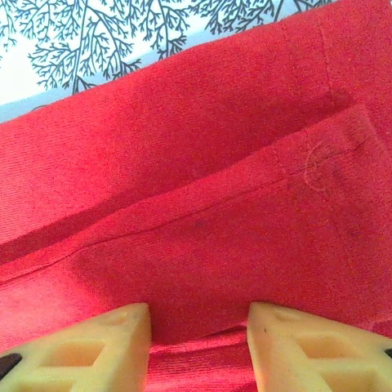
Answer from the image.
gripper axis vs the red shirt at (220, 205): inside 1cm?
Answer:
no
